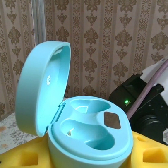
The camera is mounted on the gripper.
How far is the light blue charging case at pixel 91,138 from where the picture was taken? 7.7 cm
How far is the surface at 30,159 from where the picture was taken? 7.1 cm
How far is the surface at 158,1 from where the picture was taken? 57.3 cm
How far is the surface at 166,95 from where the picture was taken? 19.0 cm
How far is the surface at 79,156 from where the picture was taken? 6.1 cm
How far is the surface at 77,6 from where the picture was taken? 68.4 cm
